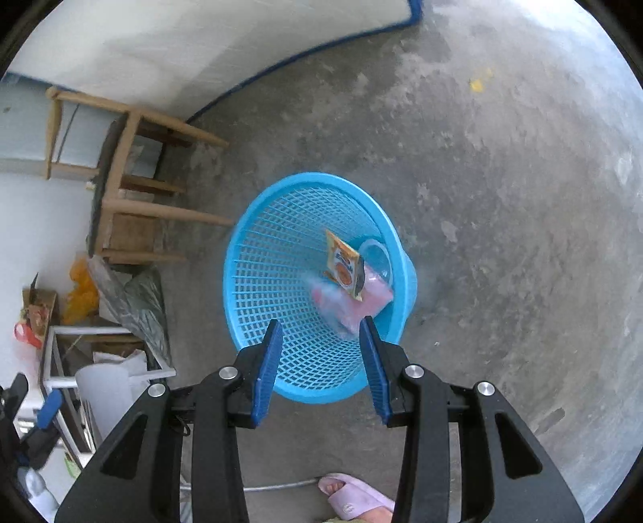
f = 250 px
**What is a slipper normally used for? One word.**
Walking

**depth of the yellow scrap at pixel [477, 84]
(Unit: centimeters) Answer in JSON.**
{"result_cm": 31}

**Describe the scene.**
A black gripper with blue tips reaches toward a round blue plastic basket on a grey concrete floor, with a few items inside the basket. Wooden furniture, plastic bags and other clutter sit to the left. Part of a person's foot in a pink slipper shows at the bottom.

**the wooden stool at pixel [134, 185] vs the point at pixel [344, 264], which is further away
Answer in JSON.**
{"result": "wooden stool"}

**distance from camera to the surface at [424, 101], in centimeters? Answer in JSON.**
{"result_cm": 38}

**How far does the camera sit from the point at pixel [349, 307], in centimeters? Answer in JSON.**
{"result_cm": 40}

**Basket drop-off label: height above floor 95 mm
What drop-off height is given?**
The drop-off height given is 95 mm above the floor.

